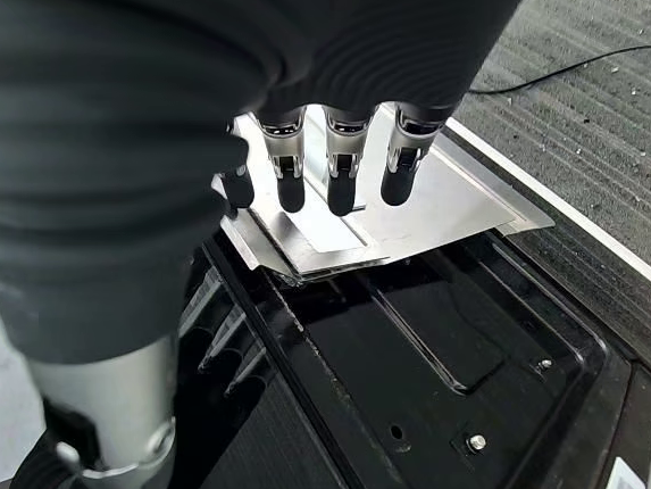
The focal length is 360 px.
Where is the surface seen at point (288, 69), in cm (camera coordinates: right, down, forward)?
(-0.7, -3.1, 6.4)

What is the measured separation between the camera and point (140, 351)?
2.60 inches

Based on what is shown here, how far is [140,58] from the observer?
0.040m

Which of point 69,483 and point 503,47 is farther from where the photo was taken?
point 503,47

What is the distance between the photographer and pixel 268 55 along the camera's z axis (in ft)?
0.182

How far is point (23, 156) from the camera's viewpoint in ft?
0.137

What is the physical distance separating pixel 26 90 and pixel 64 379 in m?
0.049

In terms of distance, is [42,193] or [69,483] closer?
[42,193]

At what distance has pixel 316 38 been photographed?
61mm

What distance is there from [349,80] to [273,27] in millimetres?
27

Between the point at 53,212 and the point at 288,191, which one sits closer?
the point at 53,212

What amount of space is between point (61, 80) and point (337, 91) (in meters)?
0.052

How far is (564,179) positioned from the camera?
24.96 inches

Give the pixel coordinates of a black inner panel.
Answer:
(420,353)

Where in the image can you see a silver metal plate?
(443,208)

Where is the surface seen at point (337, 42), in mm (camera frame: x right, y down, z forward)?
(2, -35, 65)

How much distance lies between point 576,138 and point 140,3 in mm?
753

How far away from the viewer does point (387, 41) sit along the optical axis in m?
0.066

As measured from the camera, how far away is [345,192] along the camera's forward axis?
6.89 inches
